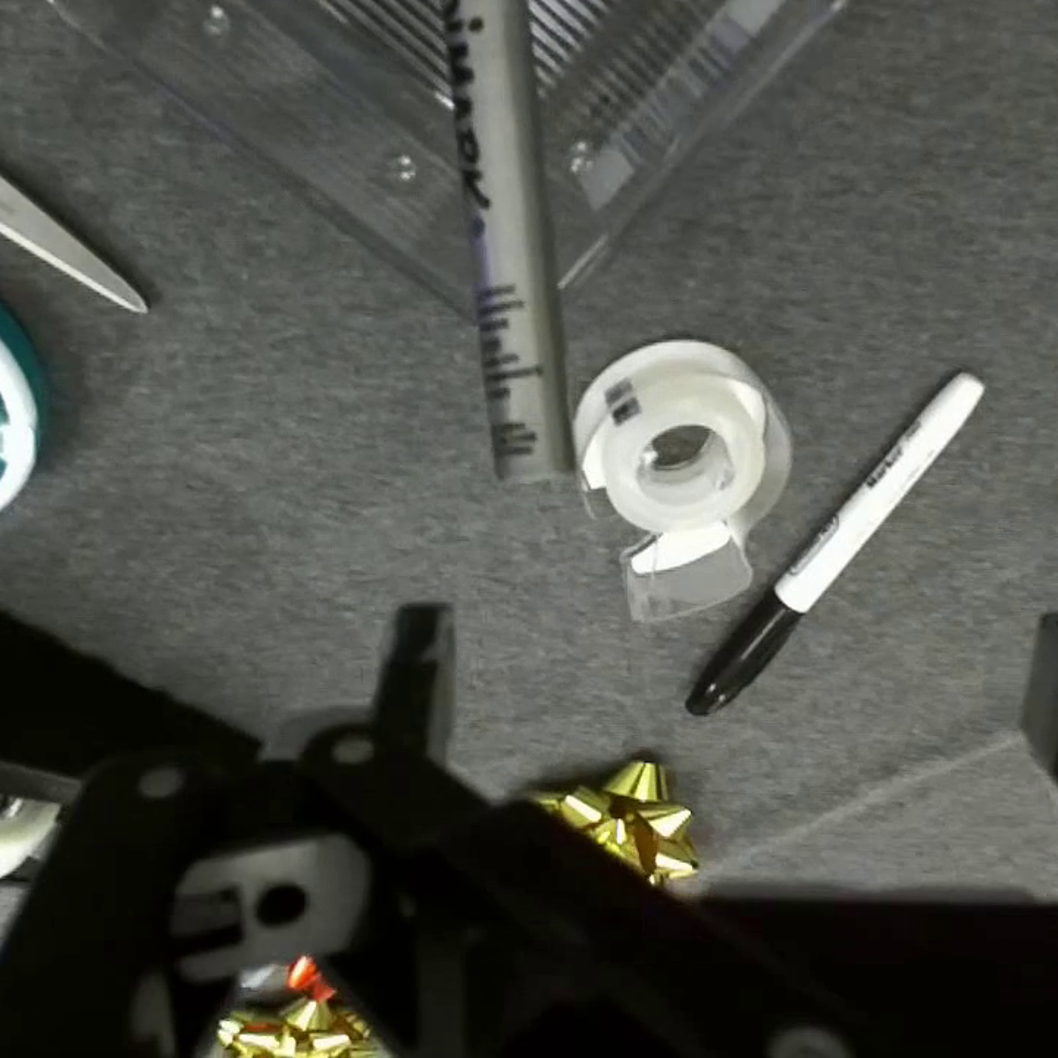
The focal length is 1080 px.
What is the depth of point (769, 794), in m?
0.402
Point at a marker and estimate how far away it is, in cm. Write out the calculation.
Position in the image: (757, 641)
Opposite edges: (696, 713), (973, 376)
Span in the image = sqrt((973 - 696)^2 + (713 - 376)^2) = 436 px
Actual span: about 13.7 cm
Depth = focal length * actual span / span in the image = 1080 * 13.7 / 436 = 33.9 cm
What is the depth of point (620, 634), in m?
0.348
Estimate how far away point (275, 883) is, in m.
0.111
